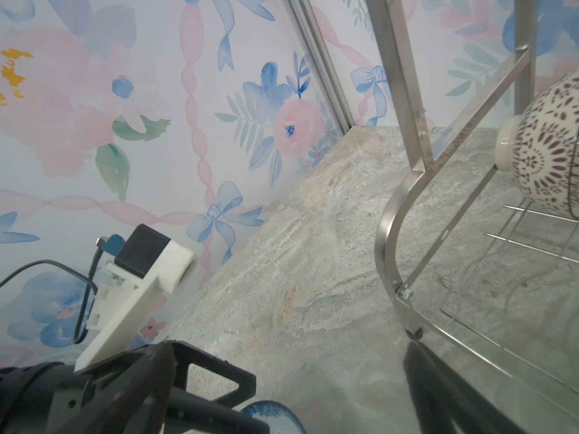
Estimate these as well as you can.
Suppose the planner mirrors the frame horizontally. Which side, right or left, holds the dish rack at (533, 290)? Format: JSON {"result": "left"}
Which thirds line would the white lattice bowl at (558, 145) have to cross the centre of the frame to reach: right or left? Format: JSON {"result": "left"}
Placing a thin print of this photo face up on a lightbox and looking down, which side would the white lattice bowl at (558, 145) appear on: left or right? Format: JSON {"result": "right"}
